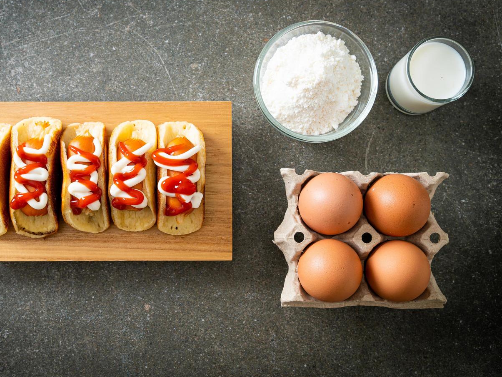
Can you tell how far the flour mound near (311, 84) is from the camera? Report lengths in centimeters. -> 29.2
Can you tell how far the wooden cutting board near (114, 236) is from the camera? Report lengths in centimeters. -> 31.0
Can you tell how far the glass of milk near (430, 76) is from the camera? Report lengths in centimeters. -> 32.1
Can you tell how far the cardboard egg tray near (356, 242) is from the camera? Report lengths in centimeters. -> 29.0
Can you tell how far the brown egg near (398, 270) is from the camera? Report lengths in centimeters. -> 26.8
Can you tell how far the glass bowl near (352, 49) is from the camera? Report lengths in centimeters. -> 32.7
